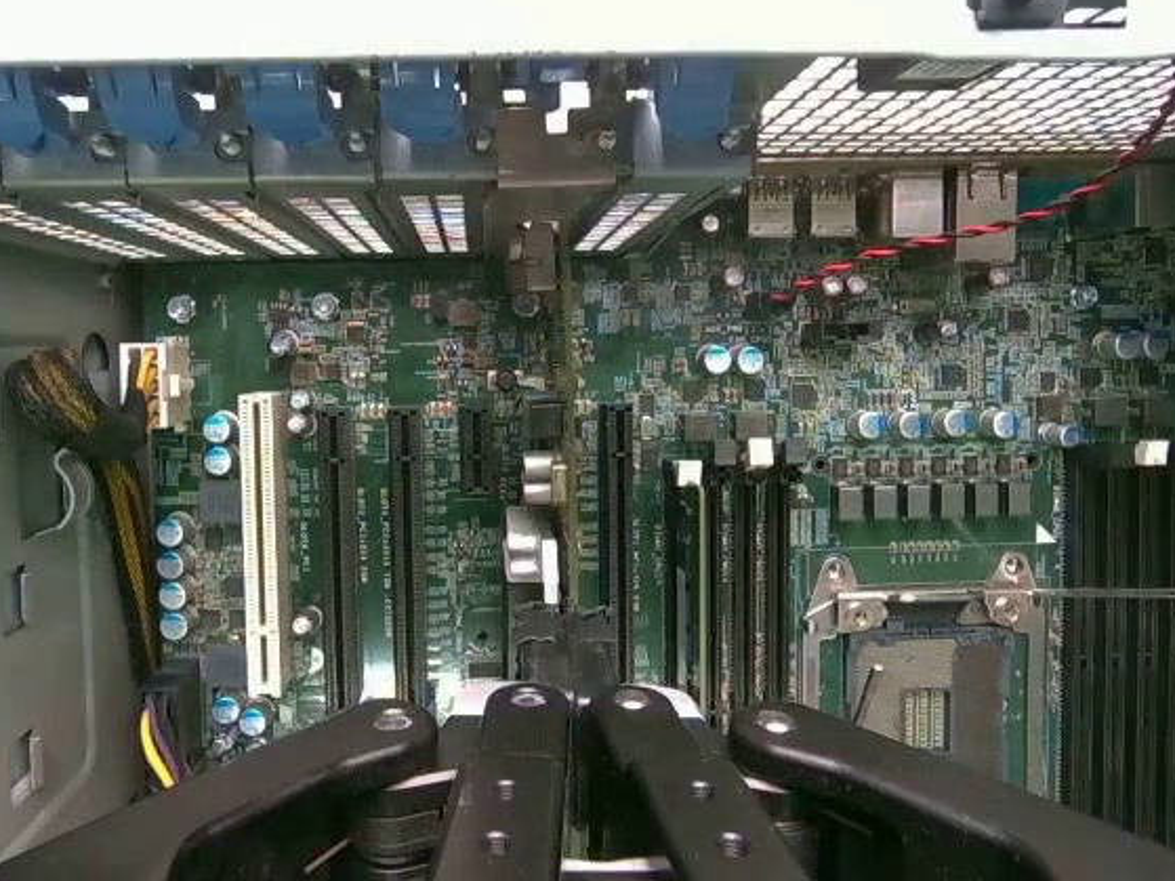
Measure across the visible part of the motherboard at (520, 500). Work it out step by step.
True span ≈ 30.8 cm
Edges: (155, 492), (1172, 516)
Apparent span = √((1172 − 155)² + (516 − 492)²) = 1017 px
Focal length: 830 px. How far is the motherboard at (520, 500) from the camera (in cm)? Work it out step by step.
Distance = focal length × true span ÷ apparent span = 830 × 30.8 ÷ 1017 = 25.1 cm
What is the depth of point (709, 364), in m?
0.239
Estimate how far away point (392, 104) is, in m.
0.123
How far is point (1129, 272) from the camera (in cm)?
25.2
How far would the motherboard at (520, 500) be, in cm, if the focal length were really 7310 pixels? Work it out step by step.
Distance = focal length × true span ÷ apparent span = 7310 × 30.8 ÷ 1017 = 221.4 cm
